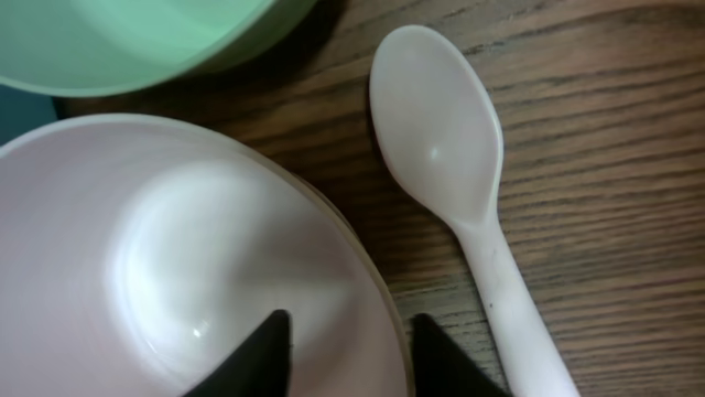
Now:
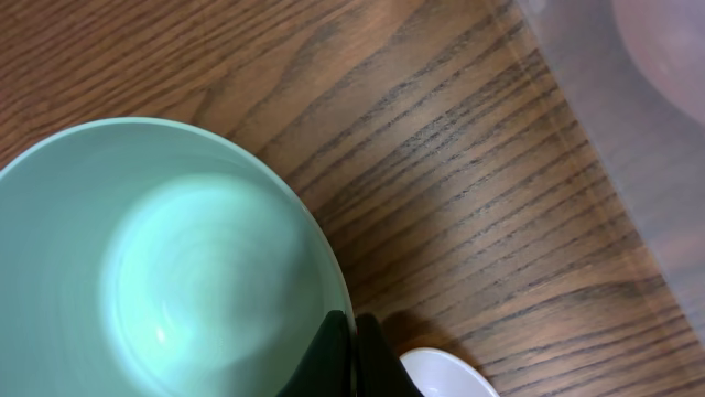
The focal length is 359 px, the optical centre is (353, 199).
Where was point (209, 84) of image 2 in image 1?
out of view
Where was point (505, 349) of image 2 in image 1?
[516, 74]
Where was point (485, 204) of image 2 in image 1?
out of view
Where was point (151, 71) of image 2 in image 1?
out of view
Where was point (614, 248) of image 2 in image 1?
out of view
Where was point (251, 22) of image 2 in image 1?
out of view
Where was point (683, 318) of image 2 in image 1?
out of view
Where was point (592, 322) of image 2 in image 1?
[631, 54]
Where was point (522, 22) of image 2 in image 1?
out of view
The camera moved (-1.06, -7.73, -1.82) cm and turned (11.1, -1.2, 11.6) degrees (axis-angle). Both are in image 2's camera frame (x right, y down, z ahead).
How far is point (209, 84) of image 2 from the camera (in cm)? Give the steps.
Match in image 1: out of view, so can't triangulate
Depth by eye ≈ 13.8 cm
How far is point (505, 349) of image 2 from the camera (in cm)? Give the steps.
Match in image 1: (516, 74)
Lens distortion: small
Corrected for the turn = (516, 74) rotated by (-11.1, 1.2, -11.6) degrees = (496, 118)
Disparity in y = 118 - 349 = -231 px
Pixels from centre = 118 - 199 = -81 px
Depth = (focal length × move down - pixels from centre × move ahead) / disparity = (359 × (-7.73) - (-81) × (-1.82)) / (-231) = (-2775.07 - 147.42) / (-231) = -2922.49 / (-231) = 12.7 cm
